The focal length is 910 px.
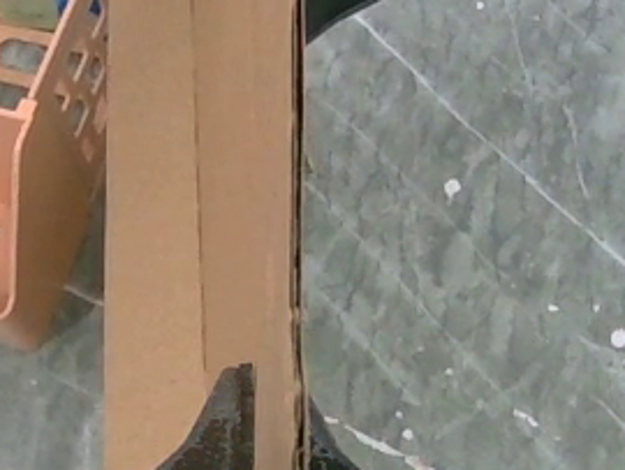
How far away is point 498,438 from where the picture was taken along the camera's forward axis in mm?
358

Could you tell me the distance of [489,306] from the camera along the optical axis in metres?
0.380

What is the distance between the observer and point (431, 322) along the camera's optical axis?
1.239 feet

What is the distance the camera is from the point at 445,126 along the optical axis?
1.360 feet

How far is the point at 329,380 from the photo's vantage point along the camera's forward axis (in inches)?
14.49

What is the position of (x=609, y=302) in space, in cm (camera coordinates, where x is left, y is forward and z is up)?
(-12.4, 38.1, -2.8)

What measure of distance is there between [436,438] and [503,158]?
0.130 m

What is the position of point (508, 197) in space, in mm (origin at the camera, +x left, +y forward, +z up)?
(-85, 400, 16)

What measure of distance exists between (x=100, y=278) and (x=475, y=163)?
172mm

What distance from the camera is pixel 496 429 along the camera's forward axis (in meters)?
0.360

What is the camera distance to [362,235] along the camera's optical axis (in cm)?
39.4

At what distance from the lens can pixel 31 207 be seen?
33.3cm

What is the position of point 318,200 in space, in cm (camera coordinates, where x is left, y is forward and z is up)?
(-0.2, 39.9, 1.5)

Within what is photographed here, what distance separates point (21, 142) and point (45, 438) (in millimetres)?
124

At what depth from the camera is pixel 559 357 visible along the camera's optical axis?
1.219ft
